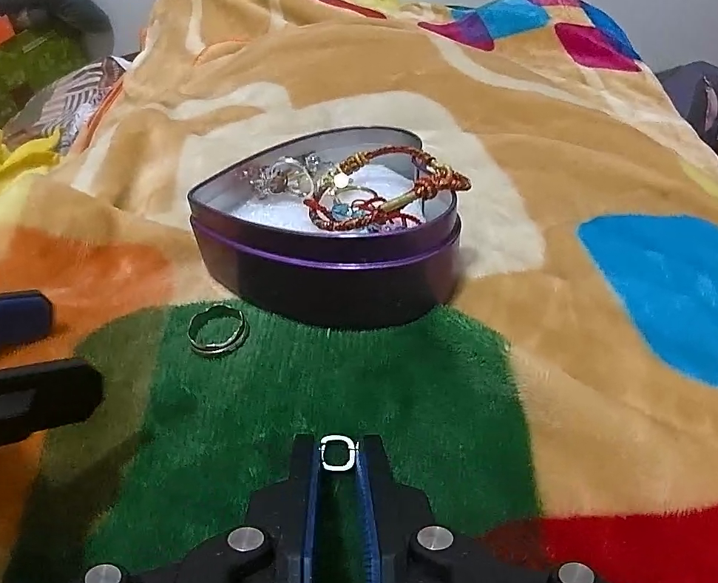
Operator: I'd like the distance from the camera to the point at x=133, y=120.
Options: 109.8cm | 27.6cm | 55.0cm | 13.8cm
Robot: 27.6cm
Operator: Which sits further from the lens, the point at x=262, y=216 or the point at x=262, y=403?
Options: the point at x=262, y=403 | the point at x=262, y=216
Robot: the point at x=262, y=216
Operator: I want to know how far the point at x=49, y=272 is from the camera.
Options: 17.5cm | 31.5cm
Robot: 17.5cm
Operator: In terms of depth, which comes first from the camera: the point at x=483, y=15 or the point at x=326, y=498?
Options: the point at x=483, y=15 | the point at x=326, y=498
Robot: the point at x=326, y=498
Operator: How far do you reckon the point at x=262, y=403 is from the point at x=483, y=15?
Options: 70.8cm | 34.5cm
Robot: 70.8cm
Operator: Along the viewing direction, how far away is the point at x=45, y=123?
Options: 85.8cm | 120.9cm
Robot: 85.8cm
